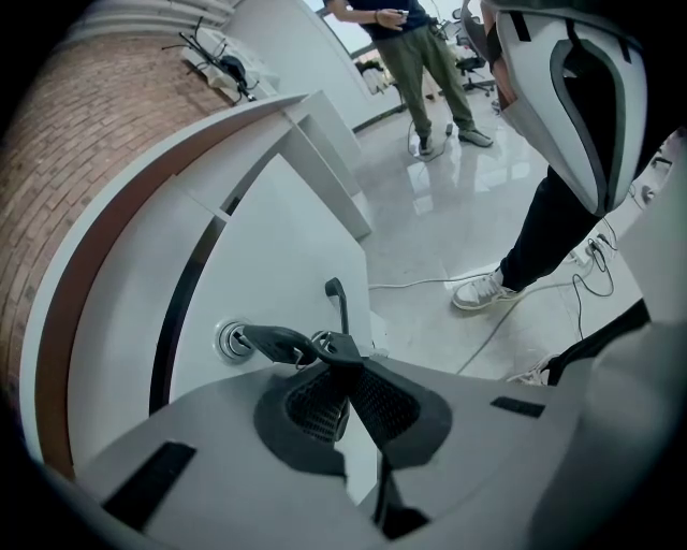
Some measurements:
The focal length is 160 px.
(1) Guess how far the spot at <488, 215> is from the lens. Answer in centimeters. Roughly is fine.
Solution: 64 cm
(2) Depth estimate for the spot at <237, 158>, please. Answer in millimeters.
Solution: 227 mm
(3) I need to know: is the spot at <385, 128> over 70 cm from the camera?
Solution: yes
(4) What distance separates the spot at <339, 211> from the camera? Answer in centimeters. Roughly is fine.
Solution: 78 cm
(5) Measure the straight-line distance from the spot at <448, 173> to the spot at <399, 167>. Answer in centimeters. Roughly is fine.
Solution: 39 cm
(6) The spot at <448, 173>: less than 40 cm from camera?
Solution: no
